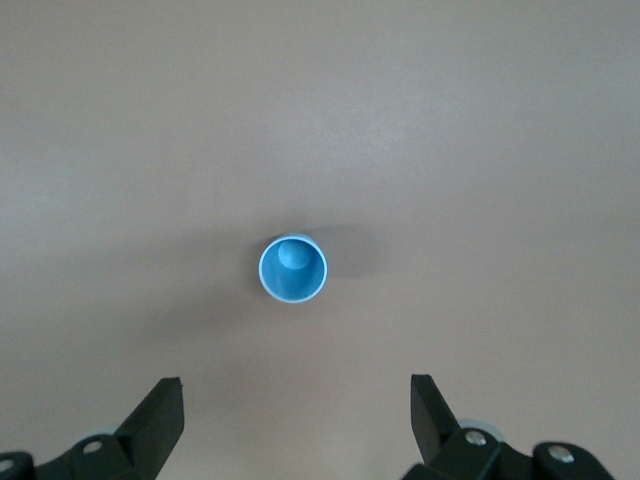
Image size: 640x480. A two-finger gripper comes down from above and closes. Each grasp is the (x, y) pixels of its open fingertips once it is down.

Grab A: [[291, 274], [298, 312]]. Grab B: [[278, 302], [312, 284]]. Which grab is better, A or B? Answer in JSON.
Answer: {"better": "A", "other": "finger_hits_object"}

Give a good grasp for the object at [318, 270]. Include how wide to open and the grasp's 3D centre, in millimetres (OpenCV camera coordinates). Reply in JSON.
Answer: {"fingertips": [[304, 233], [321, 295]], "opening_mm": 83, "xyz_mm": [-12, 29, 486]}

